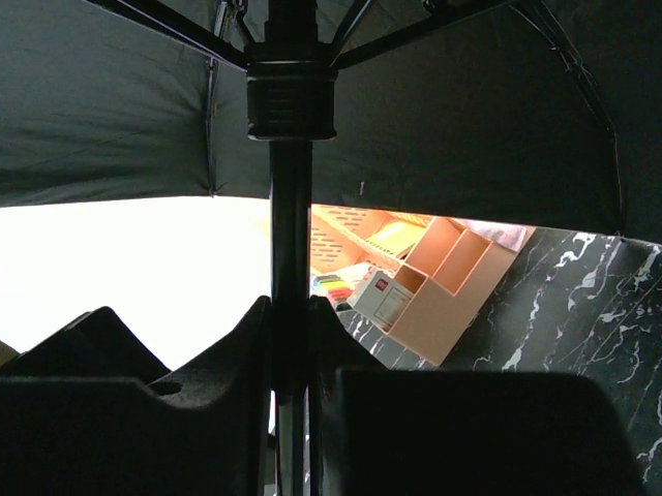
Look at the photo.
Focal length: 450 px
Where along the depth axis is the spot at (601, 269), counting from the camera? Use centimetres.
45.5 centimetres
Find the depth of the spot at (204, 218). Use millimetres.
753 millimetres
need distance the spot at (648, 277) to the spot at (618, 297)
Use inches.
1.2 inches
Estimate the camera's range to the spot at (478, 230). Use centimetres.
55.5 centimetres
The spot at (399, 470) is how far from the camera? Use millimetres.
31 millimetres
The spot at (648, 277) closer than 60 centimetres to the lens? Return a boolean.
True
